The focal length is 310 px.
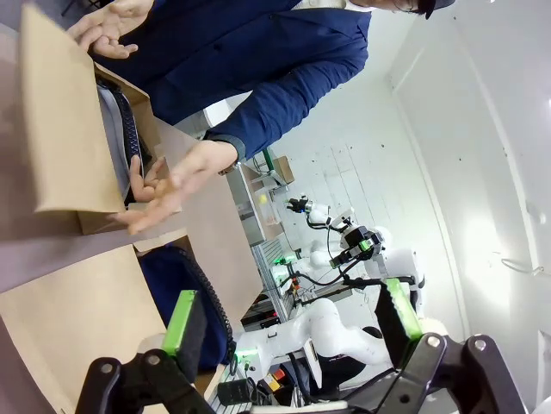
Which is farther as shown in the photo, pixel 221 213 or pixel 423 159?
pixel 423 159

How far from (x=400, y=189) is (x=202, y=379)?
125.00 inches

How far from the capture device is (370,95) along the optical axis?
3287 millimetres

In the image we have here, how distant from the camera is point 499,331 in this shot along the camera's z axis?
2265 millimetres

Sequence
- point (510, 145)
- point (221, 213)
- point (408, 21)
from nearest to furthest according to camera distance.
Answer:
point (221, 213) < point (510, 145) < point (408, 21)

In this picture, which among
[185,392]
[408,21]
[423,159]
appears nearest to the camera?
[185,392]

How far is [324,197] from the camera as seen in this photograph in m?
3.333

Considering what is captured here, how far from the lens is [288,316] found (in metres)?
2.115

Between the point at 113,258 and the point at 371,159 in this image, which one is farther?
the point at 371,159

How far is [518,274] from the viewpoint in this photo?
1904mm

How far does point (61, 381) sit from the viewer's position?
0.192 metres

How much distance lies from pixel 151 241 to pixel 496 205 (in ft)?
8.349

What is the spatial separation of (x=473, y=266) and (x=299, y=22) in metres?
2.953

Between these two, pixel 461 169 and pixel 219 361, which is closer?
pixel 219 361

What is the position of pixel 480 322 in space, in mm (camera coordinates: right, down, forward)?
(2131, 1145, 2608)

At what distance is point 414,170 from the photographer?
3.174 m

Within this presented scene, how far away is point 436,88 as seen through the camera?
239.3cm

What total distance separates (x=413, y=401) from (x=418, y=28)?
119.34 inches

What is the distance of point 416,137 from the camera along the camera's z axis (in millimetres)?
3116

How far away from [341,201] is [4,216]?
320.9cm

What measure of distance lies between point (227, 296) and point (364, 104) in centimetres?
306.9

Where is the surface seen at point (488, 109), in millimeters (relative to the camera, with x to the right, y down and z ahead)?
(1536, -737, 1798)

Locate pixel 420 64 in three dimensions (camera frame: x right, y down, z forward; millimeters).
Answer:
(1358, -1376, 2483)
